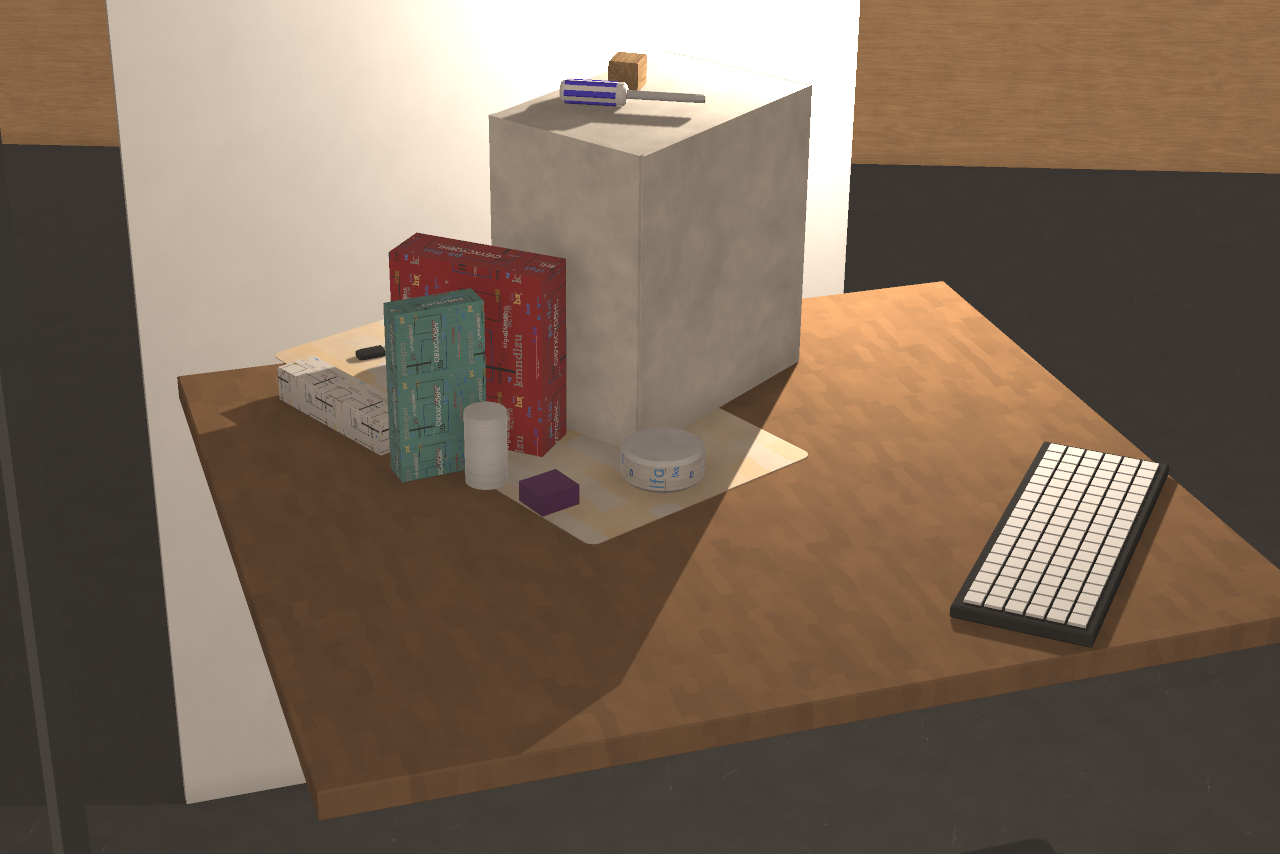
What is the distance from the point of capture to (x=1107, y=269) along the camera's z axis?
482.1 centimetres

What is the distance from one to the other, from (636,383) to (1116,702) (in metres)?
1.37

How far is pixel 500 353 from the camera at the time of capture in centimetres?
221.9

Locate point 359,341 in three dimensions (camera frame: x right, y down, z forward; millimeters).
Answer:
(-321, -98, 2505)

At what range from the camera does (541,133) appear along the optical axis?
218.8 cm

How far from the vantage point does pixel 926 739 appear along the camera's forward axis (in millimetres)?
3203

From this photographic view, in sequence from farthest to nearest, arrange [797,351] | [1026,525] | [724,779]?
[724,779]
[797,351]
[1026,525]

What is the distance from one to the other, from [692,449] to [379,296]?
2.445ft

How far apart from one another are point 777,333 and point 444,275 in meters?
0.41

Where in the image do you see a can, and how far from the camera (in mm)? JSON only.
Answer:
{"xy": [662, 459], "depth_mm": 2176}

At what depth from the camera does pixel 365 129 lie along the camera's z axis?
8.863ft

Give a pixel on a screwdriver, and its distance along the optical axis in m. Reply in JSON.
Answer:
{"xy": [615, 93], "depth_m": 2.238}

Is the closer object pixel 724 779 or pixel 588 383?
pixel 588 383

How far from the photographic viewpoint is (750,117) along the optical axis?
2.25 metres

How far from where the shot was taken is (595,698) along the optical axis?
6.100ft

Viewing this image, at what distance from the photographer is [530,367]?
221.2 centimetres

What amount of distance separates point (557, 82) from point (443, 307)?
700 mm

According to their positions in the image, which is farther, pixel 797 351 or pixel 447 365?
pixel 797 351

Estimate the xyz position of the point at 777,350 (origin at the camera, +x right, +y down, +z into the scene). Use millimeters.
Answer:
(152, -85, 2426)
